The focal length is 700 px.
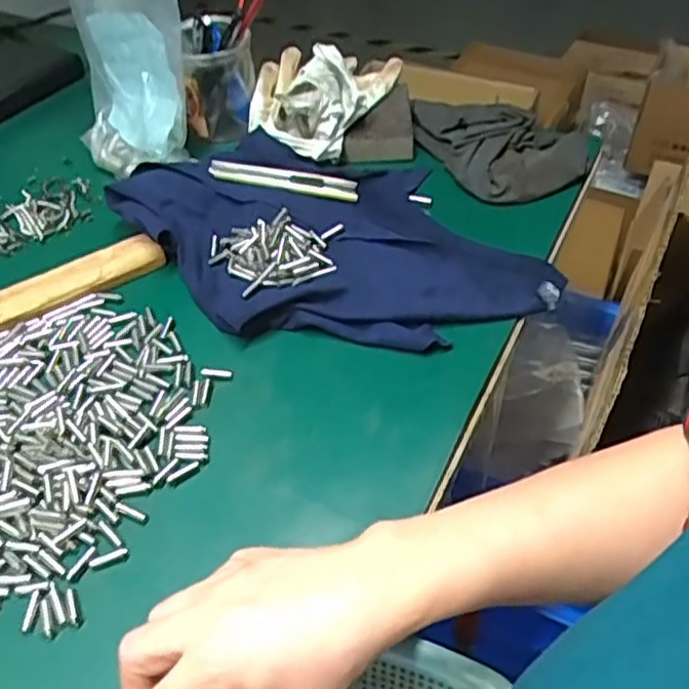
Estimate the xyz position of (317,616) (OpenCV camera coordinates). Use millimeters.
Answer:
(-12, 118, 302)

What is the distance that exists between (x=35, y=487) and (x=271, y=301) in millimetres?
199

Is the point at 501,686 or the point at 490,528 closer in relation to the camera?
the point at 490,528

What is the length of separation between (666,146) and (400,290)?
43.07 inches

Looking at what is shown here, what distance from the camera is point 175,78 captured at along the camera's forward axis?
62.1 cm

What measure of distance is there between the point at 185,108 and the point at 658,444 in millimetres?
500

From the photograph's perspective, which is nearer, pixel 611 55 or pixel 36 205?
pixel 36 205

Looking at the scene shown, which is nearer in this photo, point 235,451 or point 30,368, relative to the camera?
point 235,451

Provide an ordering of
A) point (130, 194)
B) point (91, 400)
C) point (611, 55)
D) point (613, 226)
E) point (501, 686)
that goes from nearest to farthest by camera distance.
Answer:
point (501, 686)
point (91, 400)
point (130, 194)
point (613, 226)
point (611, 55)

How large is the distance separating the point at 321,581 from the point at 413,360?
206 millimetres

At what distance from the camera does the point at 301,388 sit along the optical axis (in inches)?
18.34

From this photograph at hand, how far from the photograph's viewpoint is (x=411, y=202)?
596 millimetres

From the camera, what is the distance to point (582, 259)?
3.999 feet

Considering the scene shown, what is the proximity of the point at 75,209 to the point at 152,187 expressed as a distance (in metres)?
0.10

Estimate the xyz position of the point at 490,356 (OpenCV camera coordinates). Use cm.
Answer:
(10.3, 0.8, 49.2)

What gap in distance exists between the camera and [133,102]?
2.168 ft

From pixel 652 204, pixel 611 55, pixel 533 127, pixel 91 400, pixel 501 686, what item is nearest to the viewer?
pixel 501 686

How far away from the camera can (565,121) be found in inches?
63.54

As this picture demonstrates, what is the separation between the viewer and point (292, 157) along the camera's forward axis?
0.63 m

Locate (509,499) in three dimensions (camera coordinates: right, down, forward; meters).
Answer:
(0.082, 0.078, 0.348)

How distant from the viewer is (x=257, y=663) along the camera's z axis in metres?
0.29

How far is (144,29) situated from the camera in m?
0.61

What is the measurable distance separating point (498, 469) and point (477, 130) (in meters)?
0.32
